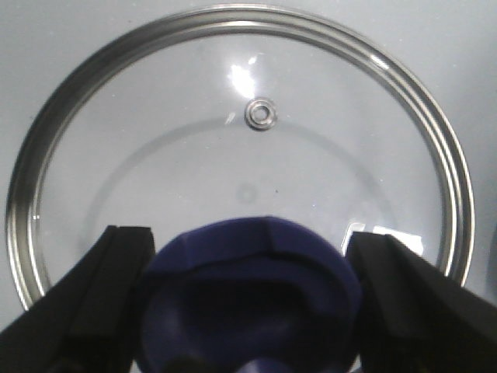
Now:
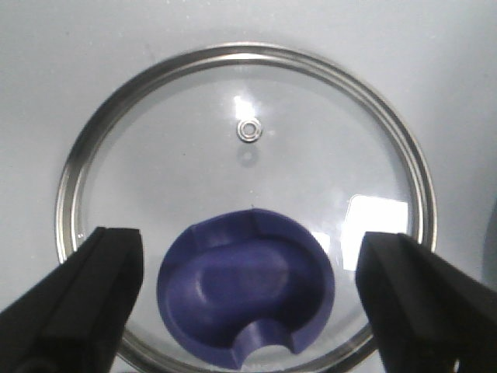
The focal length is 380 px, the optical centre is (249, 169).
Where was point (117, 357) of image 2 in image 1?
hidden
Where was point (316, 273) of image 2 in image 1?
moved
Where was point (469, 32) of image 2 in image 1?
[476, 53]
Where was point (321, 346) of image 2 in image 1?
hidden
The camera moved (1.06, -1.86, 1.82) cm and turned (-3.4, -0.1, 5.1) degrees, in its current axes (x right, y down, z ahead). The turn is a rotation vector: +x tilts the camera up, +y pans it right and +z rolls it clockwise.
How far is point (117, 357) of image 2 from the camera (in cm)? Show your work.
Match in image 1: hidden, so can't triangulate
Depth ≈ 19.1 cm
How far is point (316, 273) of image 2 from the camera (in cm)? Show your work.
Match in image 1: it moved, so can't triangulate
Depth ≈ 13.1 cm
